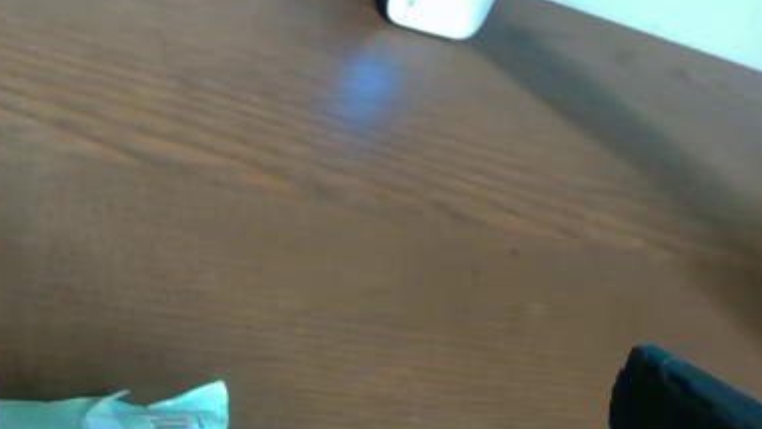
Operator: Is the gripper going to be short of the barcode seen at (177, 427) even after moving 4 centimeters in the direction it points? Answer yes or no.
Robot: yes
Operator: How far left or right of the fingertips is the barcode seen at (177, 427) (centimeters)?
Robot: About 3.8 centimeters left, I think.
